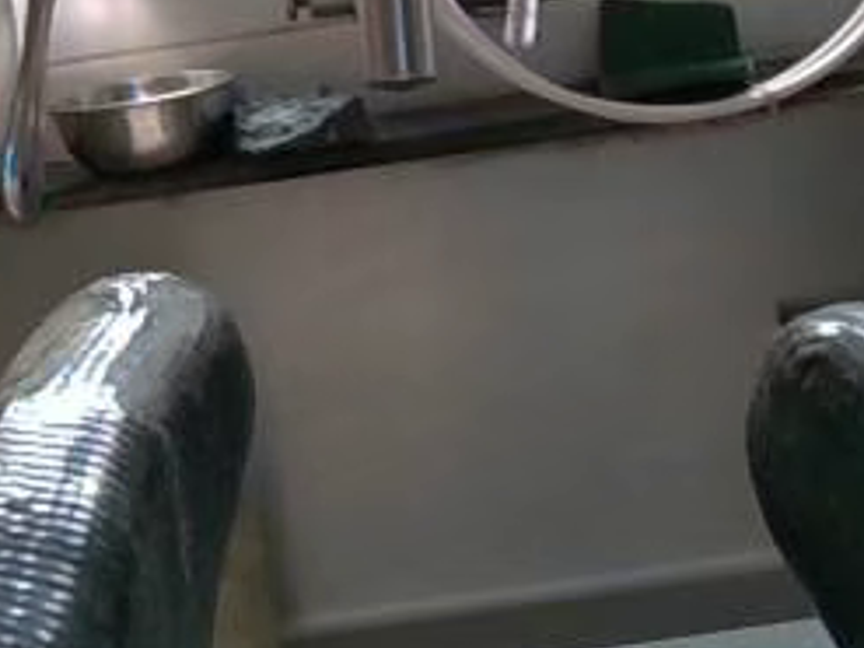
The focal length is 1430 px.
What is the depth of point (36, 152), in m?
0.59
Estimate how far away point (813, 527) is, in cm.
9.5
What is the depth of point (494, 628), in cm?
62.7
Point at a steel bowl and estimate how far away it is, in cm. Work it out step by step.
Position in the image: (148, 124)
Edges: (65, 137), (230, 110)
Span in the image = √((230 − 65)² + (137 − 110)²) = 167 px
True span ≈ 7.0 cm
Distance = focal length × true span ÷ span in the image = 1430 × 7.0 ÷ 167 = 59.9 cm
